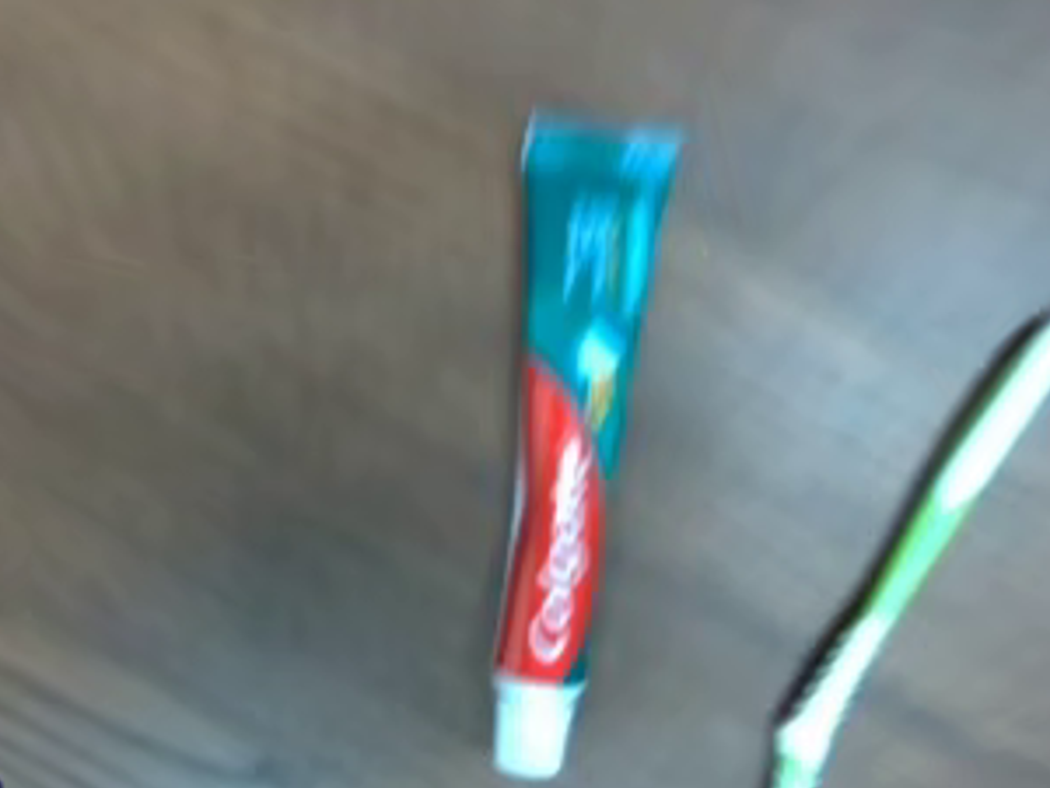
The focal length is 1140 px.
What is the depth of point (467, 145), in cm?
26.1
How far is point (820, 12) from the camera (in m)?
0.252
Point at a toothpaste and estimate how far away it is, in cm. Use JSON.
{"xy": [600, 169], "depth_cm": 24.9}
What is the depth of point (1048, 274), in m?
0.253
